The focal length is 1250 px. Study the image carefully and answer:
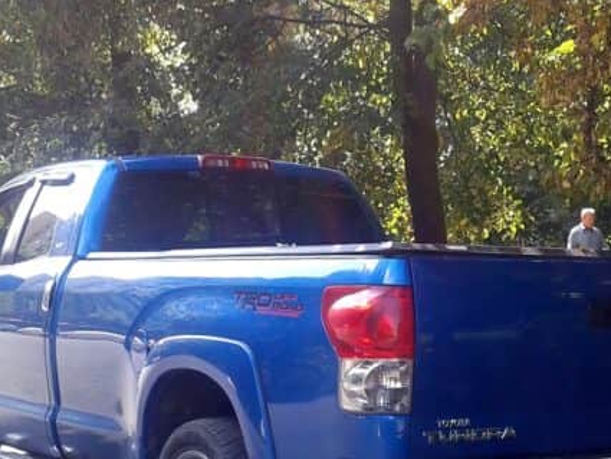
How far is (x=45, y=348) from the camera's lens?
247 inches

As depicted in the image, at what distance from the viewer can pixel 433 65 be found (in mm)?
8981

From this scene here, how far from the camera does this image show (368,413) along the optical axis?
4125 mm

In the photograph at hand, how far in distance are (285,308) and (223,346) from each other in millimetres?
431

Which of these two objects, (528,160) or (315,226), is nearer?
(315,226)

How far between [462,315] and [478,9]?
3.77 m

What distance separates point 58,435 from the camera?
623 centimetres

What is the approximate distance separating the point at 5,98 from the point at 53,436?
8.80 m

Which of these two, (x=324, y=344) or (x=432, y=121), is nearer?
(x=324, y=344)

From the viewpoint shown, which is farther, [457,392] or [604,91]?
[604,91]

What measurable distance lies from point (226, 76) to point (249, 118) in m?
0.96

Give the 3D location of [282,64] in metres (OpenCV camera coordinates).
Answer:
(-0.21, -1.58, 12.24)

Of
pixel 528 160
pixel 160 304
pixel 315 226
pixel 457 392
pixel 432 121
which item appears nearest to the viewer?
pixel 457 392

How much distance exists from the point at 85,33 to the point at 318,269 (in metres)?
8.16

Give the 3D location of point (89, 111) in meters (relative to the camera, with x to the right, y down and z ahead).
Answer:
(-2.18, -1.19, 13.04)

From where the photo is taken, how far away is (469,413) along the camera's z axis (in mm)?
4203

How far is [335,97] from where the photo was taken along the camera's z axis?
12459 mm

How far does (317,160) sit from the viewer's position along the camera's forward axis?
12959mm

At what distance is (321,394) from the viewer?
426 centimetres

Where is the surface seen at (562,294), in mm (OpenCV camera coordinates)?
(916, 229, 4416)

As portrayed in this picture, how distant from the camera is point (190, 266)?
16.9ft

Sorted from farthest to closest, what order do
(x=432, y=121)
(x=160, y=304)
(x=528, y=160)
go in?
(x=528, y=160) > (x=432, y=121) > (x=160, y=304)

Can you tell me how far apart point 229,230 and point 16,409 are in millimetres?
1467
